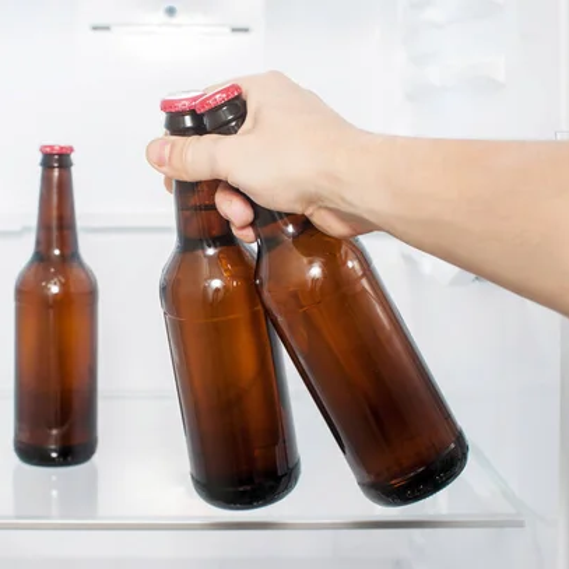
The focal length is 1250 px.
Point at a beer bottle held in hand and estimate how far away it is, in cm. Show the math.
Pixel: (351, 346)
Opposite edges: (213, 94), (431, 492)
Span in the image = √((431 − 213)² + (492 − 94)²) = 454 px
Physical span ≈ 22.5 cm
Depth = focal length × physical span / span in the image = 1250 × 22.5 / 454 = 61.9 cm
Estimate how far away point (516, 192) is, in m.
0.541
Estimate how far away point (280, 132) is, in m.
0.601
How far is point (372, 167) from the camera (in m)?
0.575
